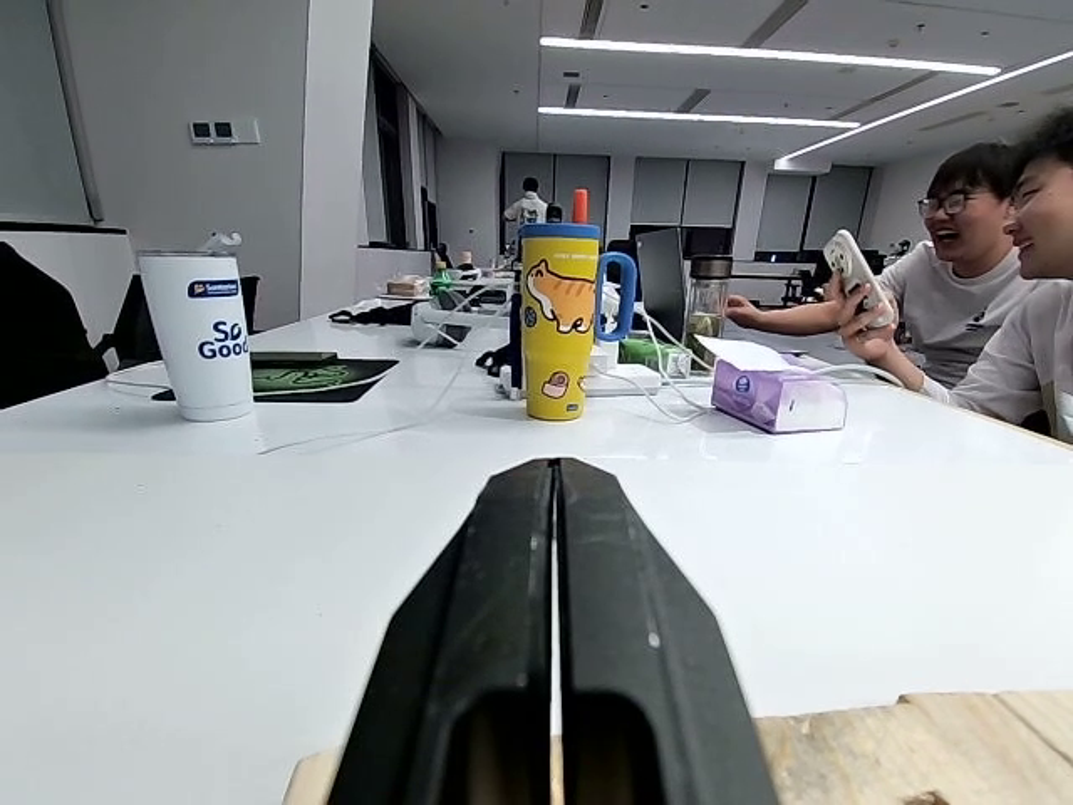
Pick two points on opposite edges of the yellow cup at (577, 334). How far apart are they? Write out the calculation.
Real span: about 20.0 cm
Opposite edges: (577, 225), (577, 416)
Span in pixels = 416 - 225 = 191 px
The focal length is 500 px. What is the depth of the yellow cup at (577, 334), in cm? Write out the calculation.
Depth = focal length * real span / span in pixels = 500 * 20.0 / 191 = 52.4 cm
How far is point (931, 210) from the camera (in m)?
1.083
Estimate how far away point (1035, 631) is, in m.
0.248
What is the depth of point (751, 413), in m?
0.571
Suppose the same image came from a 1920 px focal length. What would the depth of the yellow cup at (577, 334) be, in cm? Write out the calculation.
Depth = focal length * real span / span in pixels = 1920 * 20.0 / 191 = 201.0 cm
